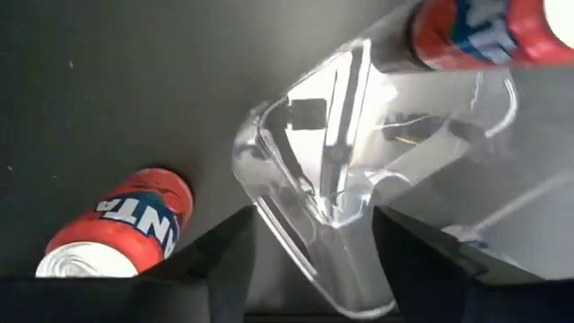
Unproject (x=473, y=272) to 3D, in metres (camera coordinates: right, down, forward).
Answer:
(0.038, 0.022, 0.059)

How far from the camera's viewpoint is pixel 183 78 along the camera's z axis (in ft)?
0.84

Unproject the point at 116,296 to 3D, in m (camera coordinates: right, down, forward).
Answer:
(-0.021, 0.016, 0.034)

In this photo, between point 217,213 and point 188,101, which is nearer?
point 188,101

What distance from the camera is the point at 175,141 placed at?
269 mm

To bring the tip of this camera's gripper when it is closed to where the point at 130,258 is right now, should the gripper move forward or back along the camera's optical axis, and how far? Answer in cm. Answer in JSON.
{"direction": "forward", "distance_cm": 5.7}

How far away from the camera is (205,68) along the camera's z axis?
0.833 ft

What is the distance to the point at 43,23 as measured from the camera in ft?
0.77

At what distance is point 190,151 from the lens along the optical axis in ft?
0.90

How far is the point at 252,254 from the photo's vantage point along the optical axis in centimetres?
9.4

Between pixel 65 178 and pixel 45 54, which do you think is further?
pixel 65 178

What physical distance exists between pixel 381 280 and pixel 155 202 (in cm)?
25.7

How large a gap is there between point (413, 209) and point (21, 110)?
1.254ft

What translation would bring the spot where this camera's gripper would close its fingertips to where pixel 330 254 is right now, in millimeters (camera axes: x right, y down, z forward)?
(35, 80, 206)

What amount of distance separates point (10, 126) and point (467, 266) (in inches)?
13.66

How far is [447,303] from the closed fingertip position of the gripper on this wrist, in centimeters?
5.3

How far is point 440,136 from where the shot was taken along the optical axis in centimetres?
28.7

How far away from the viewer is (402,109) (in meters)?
0.28

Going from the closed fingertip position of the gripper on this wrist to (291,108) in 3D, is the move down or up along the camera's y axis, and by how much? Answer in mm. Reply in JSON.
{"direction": "up", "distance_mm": 70}

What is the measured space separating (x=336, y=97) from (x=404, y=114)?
69 mm

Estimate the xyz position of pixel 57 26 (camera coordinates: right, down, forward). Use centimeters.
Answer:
(-19.0, -11.2, 23.6)

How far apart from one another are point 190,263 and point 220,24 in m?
0.23

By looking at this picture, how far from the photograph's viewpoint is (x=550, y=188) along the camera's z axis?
1.026 ft

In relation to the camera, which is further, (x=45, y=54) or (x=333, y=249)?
(x=333, y=249)

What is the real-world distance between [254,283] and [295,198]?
108 mm
